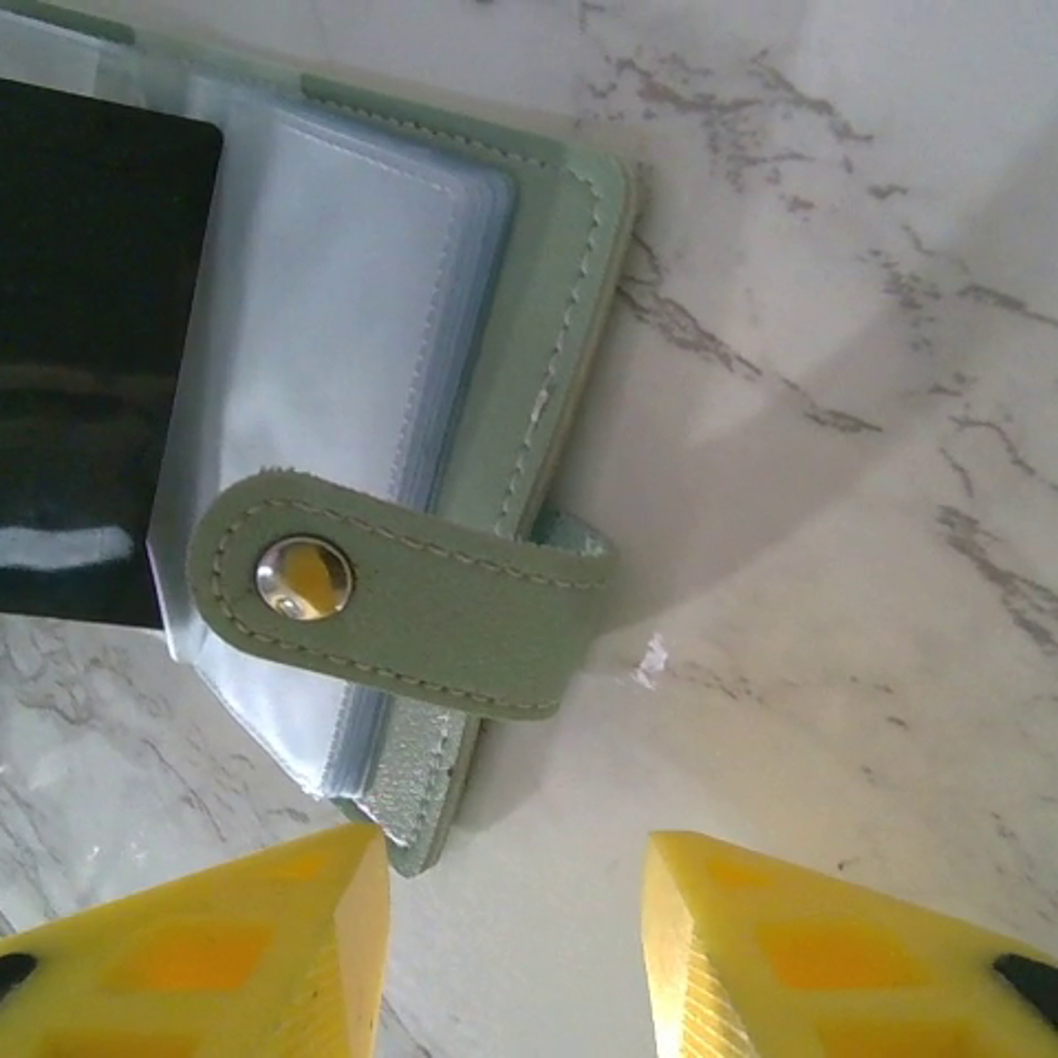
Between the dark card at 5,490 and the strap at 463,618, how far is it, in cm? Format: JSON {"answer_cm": 9.3}
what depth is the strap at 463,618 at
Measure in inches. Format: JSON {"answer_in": 3.7}
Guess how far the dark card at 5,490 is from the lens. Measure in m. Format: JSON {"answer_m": 0.142}
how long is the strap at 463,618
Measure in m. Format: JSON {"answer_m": 0.044}
